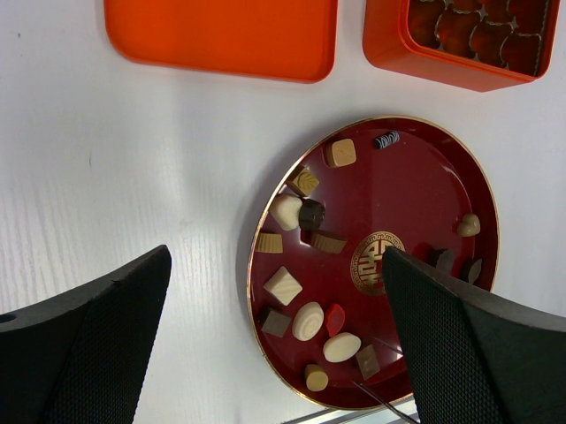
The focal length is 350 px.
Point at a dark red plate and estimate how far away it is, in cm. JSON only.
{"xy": [398, 194], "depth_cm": 36.4}
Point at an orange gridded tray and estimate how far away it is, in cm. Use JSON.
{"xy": [460, 66], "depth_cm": 31.4}
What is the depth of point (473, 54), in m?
0.333
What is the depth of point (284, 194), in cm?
30.8
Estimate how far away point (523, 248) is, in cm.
45.7
